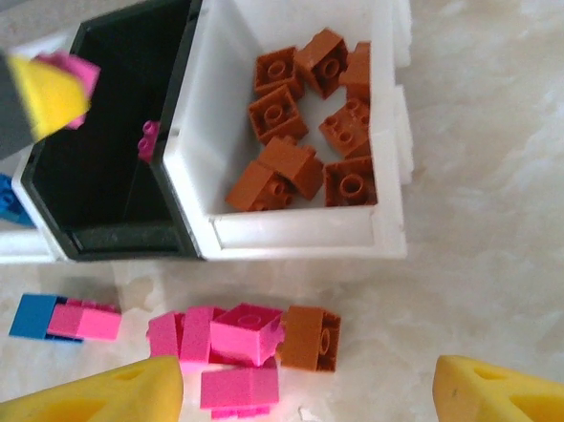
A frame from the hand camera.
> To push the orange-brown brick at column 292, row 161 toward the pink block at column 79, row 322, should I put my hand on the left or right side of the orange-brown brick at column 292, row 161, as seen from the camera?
right
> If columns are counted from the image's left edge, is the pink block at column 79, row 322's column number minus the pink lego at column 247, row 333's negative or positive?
negative
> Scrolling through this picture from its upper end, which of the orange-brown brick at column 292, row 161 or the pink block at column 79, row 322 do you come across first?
the orange-brown brick
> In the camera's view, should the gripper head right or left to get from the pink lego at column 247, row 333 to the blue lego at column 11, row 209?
left
